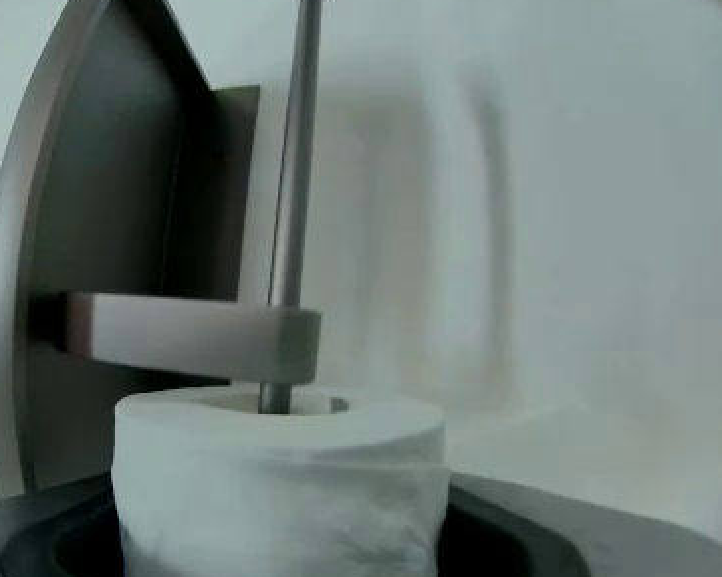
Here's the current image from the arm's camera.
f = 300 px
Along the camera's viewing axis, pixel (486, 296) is 0.15 m out.
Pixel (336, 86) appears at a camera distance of 0.16 m.
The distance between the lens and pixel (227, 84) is 0.15 m.
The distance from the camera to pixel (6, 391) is 0.04 m.
